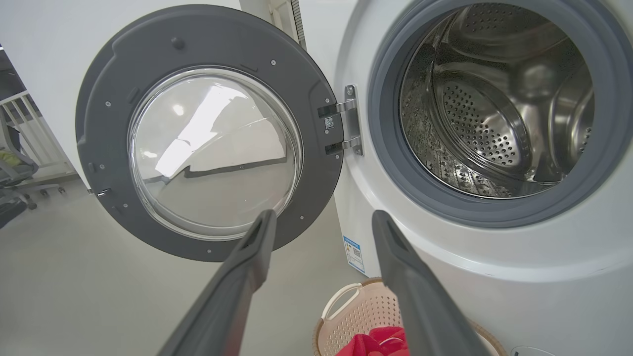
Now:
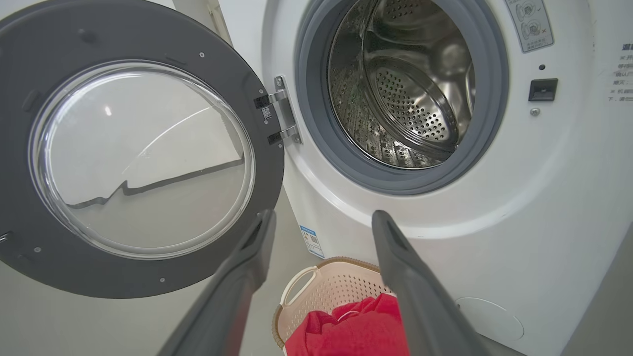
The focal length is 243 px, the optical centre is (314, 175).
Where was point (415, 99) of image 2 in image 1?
[485, 118]
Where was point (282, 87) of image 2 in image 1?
[352, 96]
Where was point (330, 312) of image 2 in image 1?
[369, 333]
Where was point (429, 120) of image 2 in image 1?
[498, 142]
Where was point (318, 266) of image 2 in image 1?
[363, 283]
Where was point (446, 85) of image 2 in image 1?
[524, 107]
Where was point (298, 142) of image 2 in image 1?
[359, 154]
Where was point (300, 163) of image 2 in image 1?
[357, 174]
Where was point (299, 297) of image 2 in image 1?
[341, 313]
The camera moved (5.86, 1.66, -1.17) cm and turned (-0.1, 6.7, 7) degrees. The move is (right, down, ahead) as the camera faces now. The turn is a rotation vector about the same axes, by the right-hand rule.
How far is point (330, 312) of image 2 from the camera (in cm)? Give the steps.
In image 1: (369, 333)
Lens distortion: small
Corrected for the turn = (369, 333) rotated by (0.1, -6.7, -7) degrees = (358, 323)
Disparity in x = 358 - 330 = 28 px
Pixels from centre = 358 - 314 = 44 px
Depth = (focal length * move right - pixels from centre * move ahead) / disparity = (243 * 5.86 - 44 * (-1.17)) / 28 = (1423.98 - (-51.48)) / 28 = 1475.46 / 28 = 52.7 cm
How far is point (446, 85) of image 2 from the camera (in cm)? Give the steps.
In image 1: (524, 107)
Lens distortion: too large to triangulate
Estimated depth ≈ 55.8 cm
